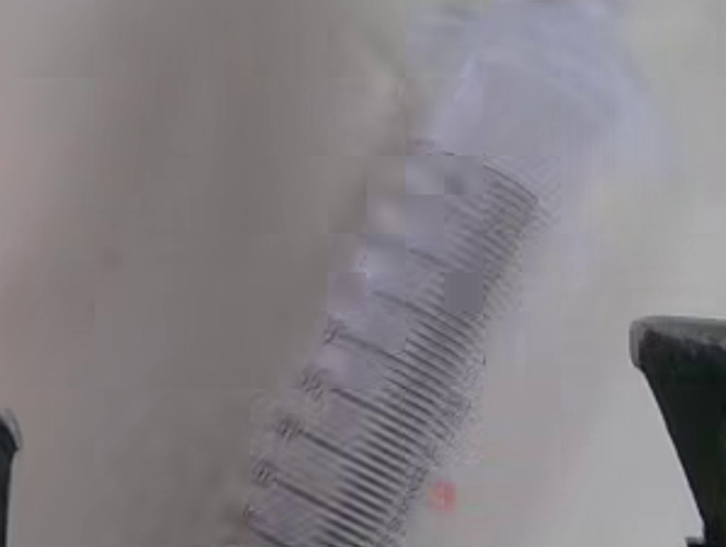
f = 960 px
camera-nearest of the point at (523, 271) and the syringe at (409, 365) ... syringe at (409, 365)
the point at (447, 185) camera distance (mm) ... 186
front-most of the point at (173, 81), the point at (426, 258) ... point at (426, 258)
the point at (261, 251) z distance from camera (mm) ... 210
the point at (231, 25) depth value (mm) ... 221
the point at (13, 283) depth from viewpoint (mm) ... 203
